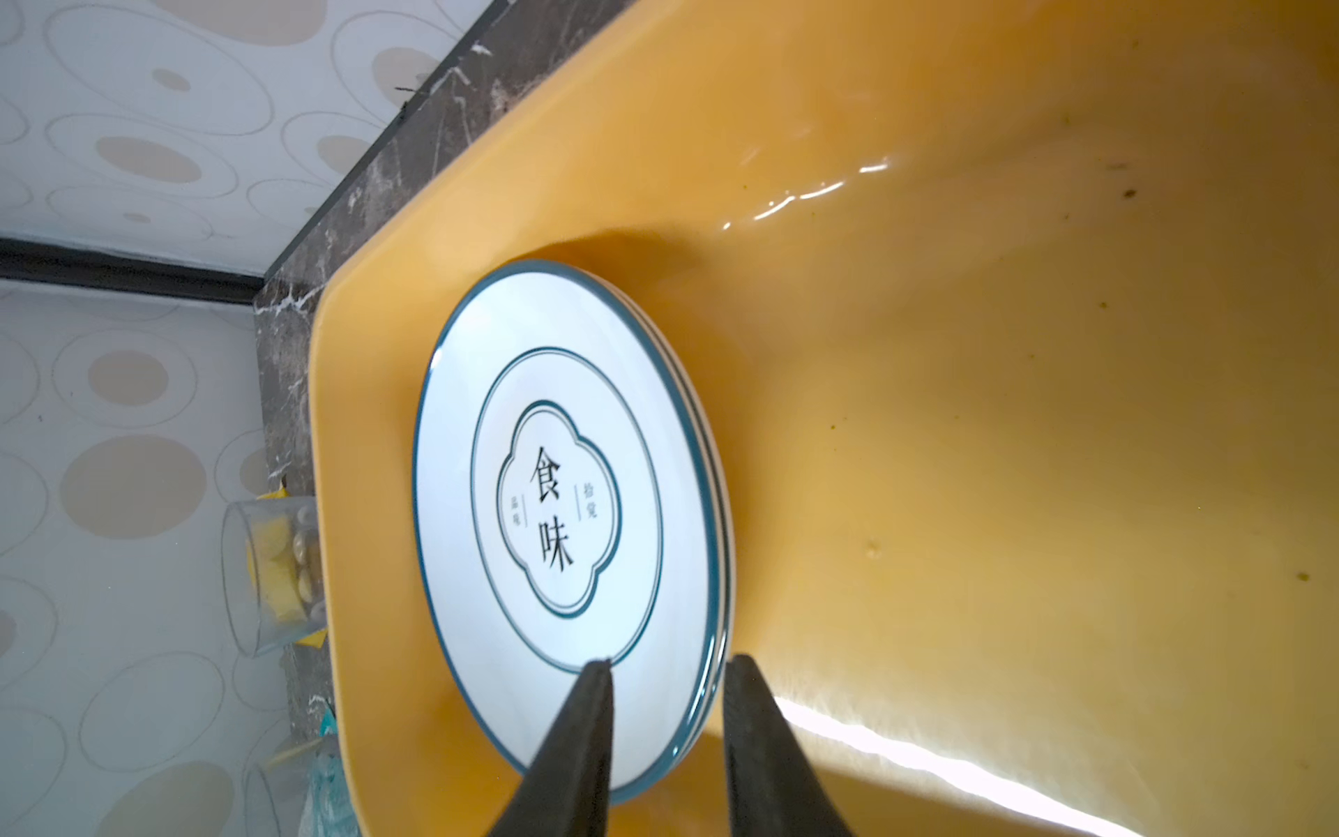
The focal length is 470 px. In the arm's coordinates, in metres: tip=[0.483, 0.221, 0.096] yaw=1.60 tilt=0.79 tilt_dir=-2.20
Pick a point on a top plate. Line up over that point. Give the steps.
Top plate: at (569, 503)
Where the gripper would land: (808, 576)
Offset right in the image ≈ -0.096 m
Offset up in the image ≈ 0.015 m
Image right, in the arm's axes = (cos(yaw), sin(yaw)) = (cos(1.60), sin(1.60)) = (-0.029, 1.000)
Image up, in the arm's axes = (-sin(yaw), cos(yaw)) = (-1.000, -0.029)
Move = offset right × image right + offset up × image up = -0.096 × (-0.029, 1.000) + 0.015 × (-1.000, -0.029) = (-0.012, -0.096) m
Goal = tip + move = (0.483, 0.221) + (-0.012, -0.096) = (0.471, 0.125) m
Distance to move = √((-0.012)² + (-0.096)²) = 0.097 m
Already lined up (within 0.02 m)? 0.097 ≥ 0.02, so no
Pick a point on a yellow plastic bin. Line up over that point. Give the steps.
Yellow plastic bin: at (969, 236)
Where the gripper would land: (808, 576)
Offset right in the image ≈ 0.044 m
Offset up in the image ≈ 0.094 m
Image right, in the arm's axes = (cos(yaw), sin(yaw)) = (cos(1.60), sin(1.60)) = (-0.029, 1.000)
Image up, in the arm's axes = (-sin(yaw), cos(yaw)) = (-1.000, -0.029)
Move = offset right × image right + offset up × image up = 0.044 × (-0.029, 1.000) + 0.094 × (-1.000, -0.029) = (-0.095, 0.041) m
Goal = tip + move = (0.483, 0.221) + (-0.095, 0.041) = (0.388, 0.262) m
Distance to move = √((-0.095)² + 0.041²) = 0.103 m
Already lined up (within 0.02 m)? 0.103 ≥ 0.02, so no
